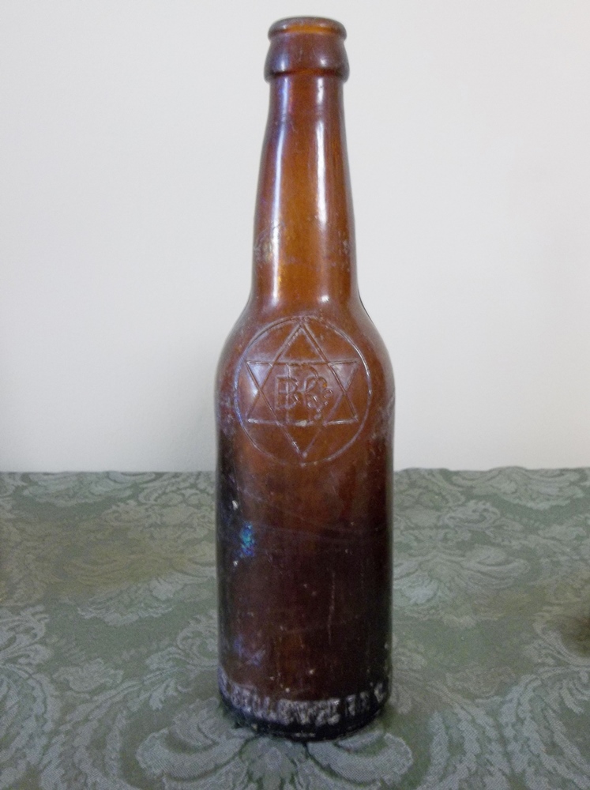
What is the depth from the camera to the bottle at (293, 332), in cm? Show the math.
Edges: (306, 18), (302, 737)
Actual span across the view ≈ 25.7 cm
Apparent span = √((306 - 302)² + (737 - 18)²) = 719 px
Focal length ≈ 730 px
Depth = focal length · actual span / apparent span = 730 · 25.7 / 719 = 26.1 cm
